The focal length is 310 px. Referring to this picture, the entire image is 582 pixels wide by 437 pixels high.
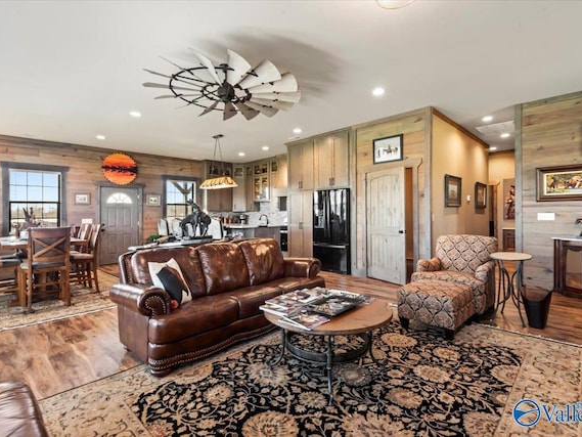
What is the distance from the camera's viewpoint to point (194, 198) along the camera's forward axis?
363 inches

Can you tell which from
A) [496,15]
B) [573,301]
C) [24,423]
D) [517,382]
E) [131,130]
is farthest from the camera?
[131,130]

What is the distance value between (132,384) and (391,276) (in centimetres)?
416

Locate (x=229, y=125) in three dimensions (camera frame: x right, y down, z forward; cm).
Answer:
(-115, -175, 582)

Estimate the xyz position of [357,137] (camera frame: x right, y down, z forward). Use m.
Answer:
(1.25, -1.52, 5.83)

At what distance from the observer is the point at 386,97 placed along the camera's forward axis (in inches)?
173

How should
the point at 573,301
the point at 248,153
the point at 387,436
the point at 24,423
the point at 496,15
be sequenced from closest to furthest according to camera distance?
the point at 24,423 < the point at 387,436 < the point at 496,15 < the point at 573,301 < the point at 248,153

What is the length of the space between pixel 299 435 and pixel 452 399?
40.6 inches

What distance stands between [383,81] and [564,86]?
2491 mm

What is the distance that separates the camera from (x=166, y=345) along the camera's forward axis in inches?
90.9

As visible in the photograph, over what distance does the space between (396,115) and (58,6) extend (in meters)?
4.51

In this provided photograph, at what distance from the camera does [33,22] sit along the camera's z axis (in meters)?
2.62

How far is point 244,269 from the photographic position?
3.48 metres

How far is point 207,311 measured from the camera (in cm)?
253

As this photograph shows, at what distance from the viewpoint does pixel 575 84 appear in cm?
403

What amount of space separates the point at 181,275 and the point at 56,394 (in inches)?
45.4

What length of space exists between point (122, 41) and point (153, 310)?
250cm

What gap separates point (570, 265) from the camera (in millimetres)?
4267

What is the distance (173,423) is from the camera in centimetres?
181

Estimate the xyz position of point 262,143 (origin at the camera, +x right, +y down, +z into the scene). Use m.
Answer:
(-0.68, -1.76, 7.30)

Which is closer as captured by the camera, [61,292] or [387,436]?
[387,436]

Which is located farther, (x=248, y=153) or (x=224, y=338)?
(x=248, y=153)

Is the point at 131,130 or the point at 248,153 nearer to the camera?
the point at 131,130
